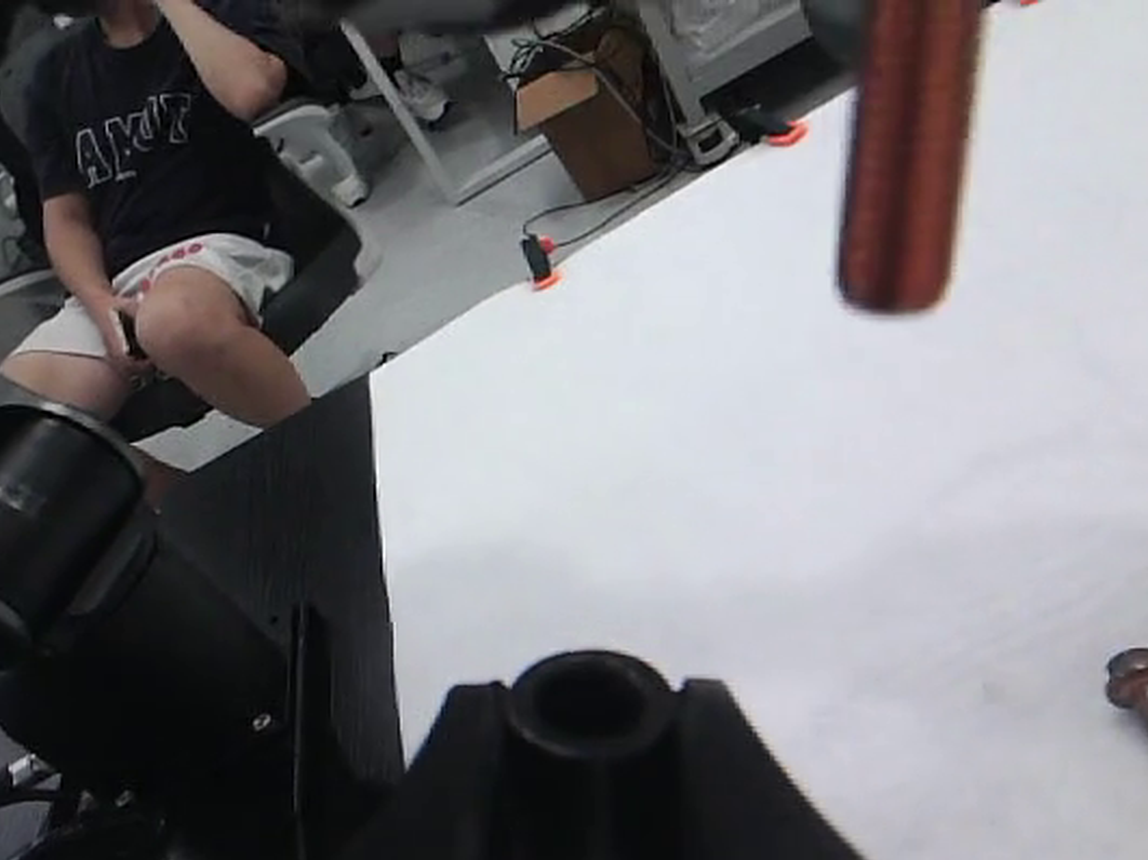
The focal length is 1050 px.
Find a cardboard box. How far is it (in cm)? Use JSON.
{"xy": [597, 139], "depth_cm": 226.4}
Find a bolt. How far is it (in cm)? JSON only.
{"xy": [1144, 681], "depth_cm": 29.1}
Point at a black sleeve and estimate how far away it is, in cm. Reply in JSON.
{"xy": [48, 141], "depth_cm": 179.7}
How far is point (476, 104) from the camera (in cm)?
323.2
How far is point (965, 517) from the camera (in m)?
0.375
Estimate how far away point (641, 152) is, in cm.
228.1
